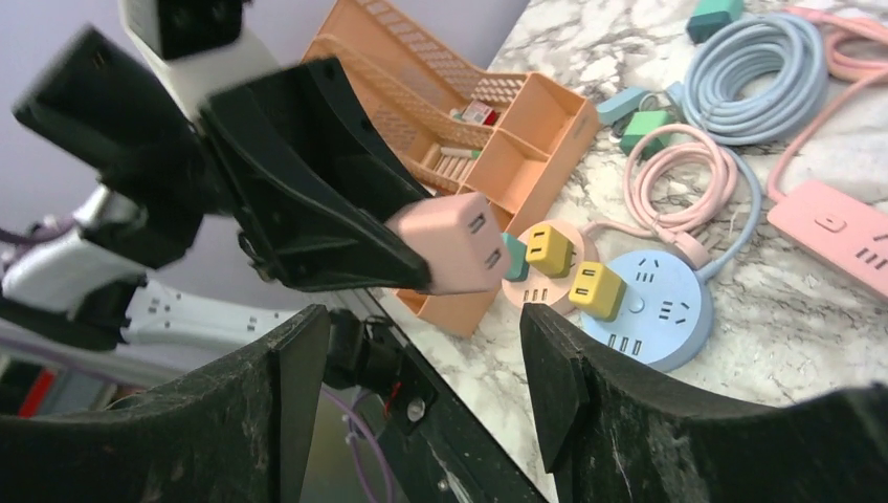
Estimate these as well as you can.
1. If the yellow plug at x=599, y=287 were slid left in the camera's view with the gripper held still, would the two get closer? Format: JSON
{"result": "yes"}
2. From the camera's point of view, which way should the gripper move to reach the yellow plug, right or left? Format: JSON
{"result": "right"}
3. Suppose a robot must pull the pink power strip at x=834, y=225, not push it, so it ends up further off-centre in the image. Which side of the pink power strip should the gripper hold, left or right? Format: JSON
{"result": "right"}
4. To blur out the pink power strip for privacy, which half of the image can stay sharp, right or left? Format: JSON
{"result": "left"}
